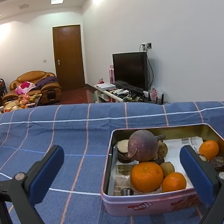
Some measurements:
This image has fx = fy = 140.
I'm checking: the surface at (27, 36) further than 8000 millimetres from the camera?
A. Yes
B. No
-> B
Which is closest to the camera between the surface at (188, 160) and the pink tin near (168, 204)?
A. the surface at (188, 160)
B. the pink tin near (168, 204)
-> A
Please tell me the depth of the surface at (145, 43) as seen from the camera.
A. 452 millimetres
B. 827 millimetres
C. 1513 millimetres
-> C
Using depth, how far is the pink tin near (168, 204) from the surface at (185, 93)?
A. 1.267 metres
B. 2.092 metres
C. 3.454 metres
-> A
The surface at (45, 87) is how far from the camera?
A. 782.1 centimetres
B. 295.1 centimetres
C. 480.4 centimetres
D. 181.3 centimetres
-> B
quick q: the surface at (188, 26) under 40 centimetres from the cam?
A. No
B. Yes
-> A
